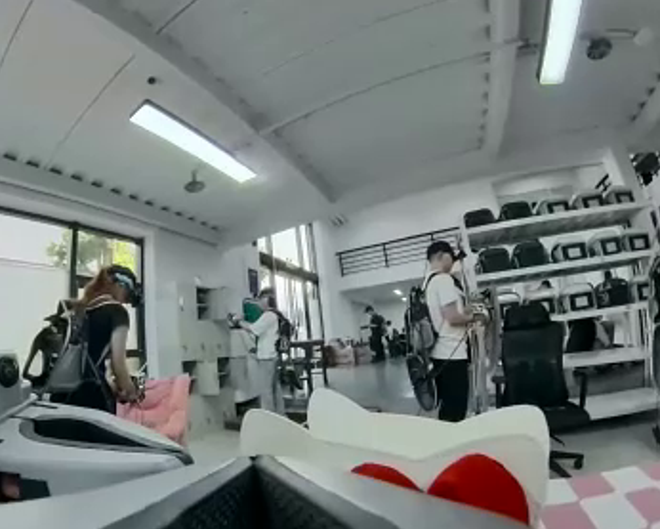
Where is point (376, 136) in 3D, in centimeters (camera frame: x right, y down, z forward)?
(50.6, -130.6, 298.4)

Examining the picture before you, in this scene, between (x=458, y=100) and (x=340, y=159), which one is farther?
(x=340, y=159)

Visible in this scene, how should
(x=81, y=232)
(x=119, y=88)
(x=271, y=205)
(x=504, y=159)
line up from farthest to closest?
(x=271, y=205) → (x=504, y=159) → (x=81, y=232) → (x=119, y=88)

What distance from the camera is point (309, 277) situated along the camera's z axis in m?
6.503

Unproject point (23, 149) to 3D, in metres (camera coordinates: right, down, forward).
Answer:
(-2.678, -1.243, 1.685)

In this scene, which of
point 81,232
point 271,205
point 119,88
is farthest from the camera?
point 271,205

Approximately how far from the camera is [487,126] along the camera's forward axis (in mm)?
2909

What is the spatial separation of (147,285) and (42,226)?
1.512 meters

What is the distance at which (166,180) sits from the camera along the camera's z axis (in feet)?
9.691

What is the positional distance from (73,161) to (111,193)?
0.693 m

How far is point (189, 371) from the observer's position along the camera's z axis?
301.2 centimetres

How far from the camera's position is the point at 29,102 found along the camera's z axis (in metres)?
1.344

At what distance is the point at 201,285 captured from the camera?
343.5 centimetres

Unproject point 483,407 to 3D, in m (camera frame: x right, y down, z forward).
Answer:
(1.417, 1.187, 2.317)

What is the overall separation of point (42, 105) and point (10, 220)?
59.23 inches

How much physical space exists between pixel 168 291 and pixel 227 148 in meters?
1.778

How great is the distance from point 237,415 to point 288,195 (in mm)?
3147

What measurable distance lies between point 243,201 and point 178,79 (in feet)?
7.087

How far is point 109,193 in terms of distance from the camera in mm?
2749

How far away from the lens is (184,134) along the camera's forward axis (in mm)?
1870

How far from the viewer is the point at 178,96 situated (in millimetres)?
1934

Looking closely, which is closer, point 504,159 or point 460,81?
point 460,81

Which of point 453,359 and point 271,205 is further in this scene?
point 271,205
